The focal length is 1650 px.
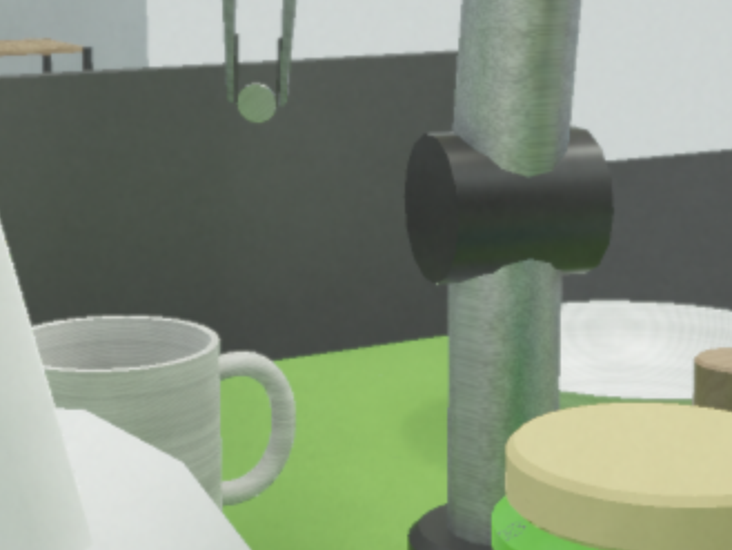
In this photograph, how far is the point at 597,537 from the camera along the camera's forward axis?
0.38 metres

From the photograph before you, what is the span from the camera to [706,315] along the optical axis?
2.942ft

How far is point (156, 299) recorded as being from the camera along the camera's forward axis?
3.367 feet

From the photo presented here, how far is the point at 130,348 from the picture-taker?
68.5 centimetres

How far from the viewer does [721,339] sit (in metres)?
0.89

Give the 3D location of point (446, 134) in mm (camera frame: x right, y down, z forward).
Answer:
(28, -49, 570)

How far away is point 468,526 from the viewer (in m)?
0.59

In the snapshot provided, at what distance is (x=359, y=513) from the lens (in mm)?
720

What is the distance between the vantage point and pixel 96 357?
68.4 centimetres

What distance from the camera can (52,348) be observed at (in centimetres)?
67.2

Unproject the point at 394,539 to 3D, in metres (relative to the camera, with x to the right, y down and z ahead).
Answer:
(0.012, 0.110, 0.689)
